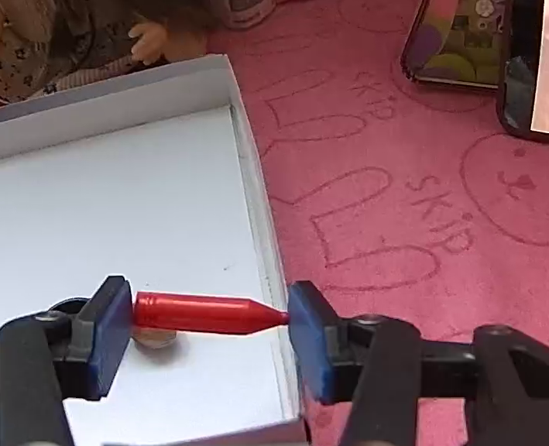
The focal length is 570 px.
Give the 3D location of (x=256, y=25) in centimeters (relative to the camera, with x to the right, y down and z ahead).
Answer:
(-1.2, -14.8, 41.8)

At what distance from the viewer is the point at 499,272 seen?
0.765ft

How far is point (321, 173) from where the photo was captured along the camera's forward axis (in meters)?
0.29

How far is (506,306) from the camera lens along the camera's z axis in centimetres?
22.1

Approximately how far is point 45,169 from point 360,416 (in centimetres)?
29.8

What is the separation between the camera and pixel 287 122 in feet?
1.08

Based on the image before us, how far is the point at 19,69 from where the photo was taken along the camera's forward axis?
394 mm

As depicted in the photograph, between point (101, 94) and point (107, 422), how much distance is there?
0.651 feet

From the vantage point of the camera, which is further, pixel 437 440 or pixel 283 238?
pixel 283 238

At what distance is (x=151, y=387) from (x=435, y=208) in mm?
149

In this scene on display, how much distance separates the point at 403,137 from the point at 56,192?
194 mm

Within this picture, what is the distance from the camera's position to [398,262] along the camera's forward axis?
24.7 centimetres

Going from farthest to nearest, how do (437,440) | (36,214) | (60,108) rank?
(60,108) > (36,214) > (437,440)

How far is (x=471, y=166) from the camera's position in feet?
0.92

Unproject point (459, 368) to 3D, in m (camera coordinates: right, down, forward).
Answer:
(0.031, 0.025, 0.091)

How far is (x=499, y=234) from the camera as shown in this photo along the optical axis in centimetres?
24.8

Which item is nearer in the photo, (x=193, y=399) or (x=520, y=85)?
(x=193, y=399)

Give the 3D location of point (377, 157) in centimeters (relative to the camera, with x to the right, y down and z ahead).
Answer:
(5.3, -3.3, 29.5)

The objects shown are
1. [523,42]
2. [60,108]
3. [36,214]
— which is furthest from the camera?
[60,108]

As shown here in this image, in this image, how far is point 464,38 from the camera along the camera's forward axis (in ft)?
0.98

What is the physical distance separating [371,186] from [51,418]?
0.761 ft

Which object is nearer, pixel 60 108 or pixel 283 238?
pixel 283 238

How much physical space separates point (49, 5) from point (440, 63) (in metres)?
0.26
